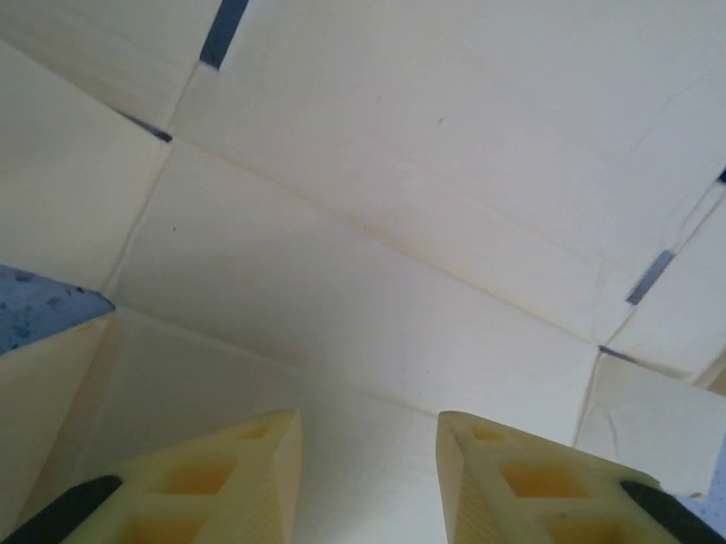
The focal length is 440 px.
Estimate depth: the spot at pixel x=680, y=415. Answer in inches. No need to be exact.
7 inches.
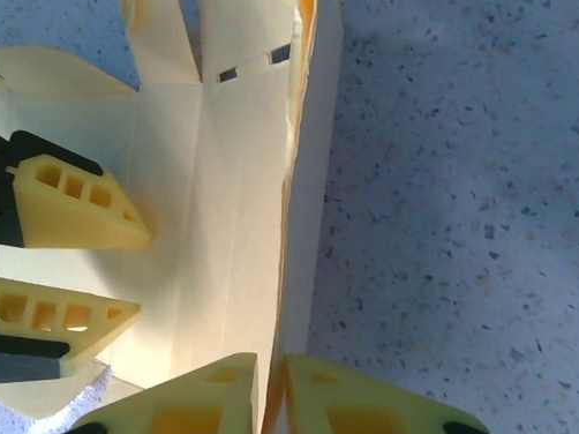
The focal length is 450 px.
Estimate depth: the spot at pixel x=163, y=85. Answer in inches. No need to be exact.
8 inches.
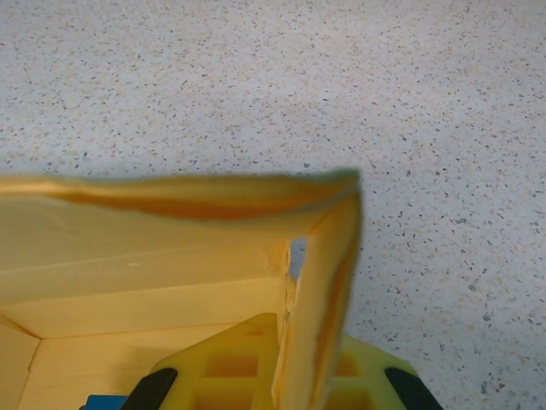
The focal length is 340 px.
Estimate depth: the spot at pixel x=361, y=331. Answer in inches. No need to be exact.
7 inches.
